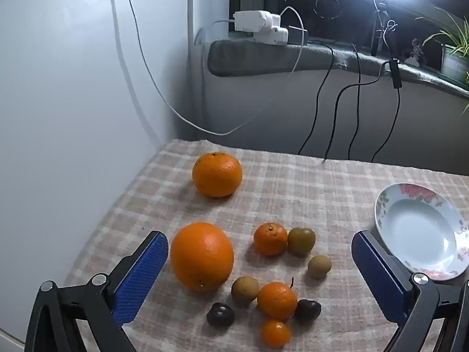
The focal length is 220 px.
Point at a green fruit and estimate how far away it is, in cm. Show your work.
Pixel: (300, 238)
Edge pixels: (287, 240), (314, 243)
Apparent size = sqrt((314 - 287)^2 + (243 - 240)^2) = 27 px
Real size ≈ 3.0 cm
Distance from the camera = focal length * real size / apparent size = 220 * 3.0 / 27 = 24.4 cm
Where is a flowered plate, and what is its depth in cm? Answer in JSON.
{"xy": [423, 230], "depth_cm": 25.1}
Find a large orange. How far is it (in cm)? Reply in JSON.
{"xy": [202, 255], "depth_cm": 17.3}
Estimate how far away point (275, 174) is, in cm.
36.0
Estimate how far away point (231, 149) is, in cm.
42.3
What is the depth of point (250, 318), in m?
0.174
